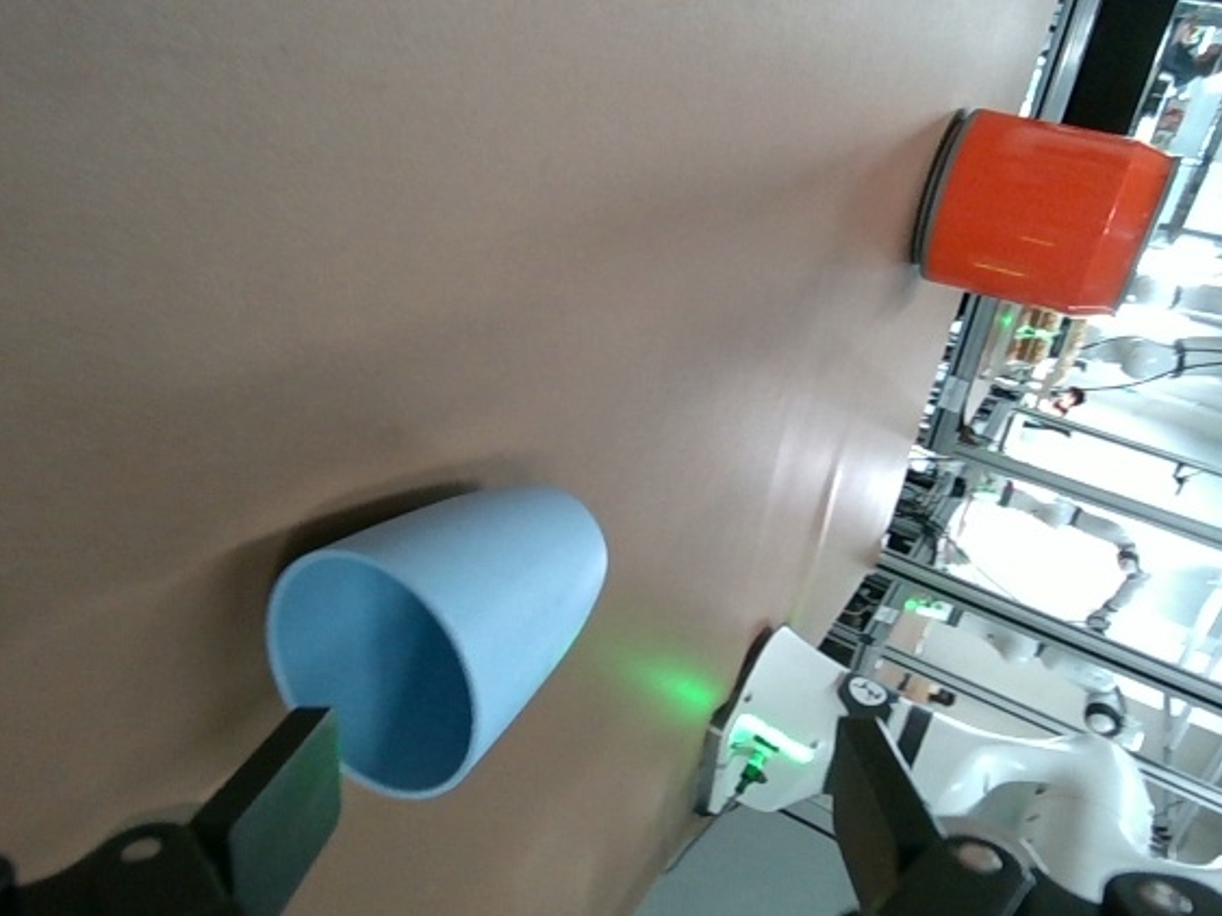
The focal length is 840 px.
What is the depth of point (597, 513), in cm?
42.9
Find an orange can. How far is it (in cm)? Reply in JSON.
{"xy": [1040, 211], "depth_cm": 78.7}
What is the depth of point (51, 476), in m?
0.179
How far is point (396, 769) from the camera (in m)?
0.254
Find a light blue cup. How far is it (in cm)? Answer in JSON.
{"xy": [467, 634], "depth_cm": 23.0}
